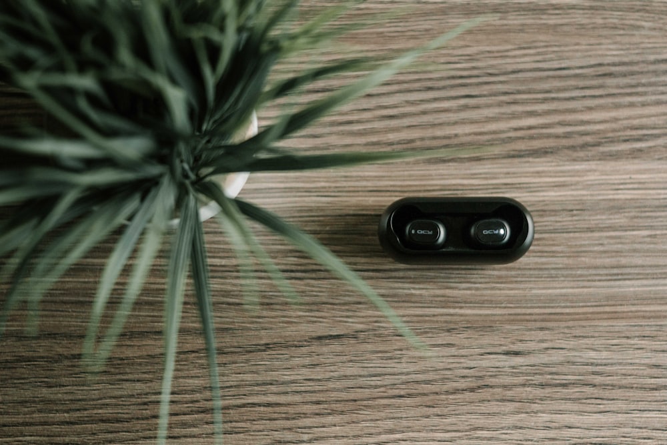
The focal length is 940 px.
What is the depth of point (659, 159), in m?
0.55
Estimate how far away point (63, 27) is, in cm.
42.1
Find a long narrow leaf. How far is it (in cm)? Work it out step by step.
Position in the image: (362, 84)
Endpoints: (248, 142), (484, 18)
Size in the image = √((484 − 248)² + (142 − 18)²) = 267 px
Real size ≈ 11.5 cm
Depth = focal length × real size ÷ size in the image = 940 × 11.5 ÷ 267 = 40.5 cm
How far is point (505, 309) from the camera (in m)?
0.54
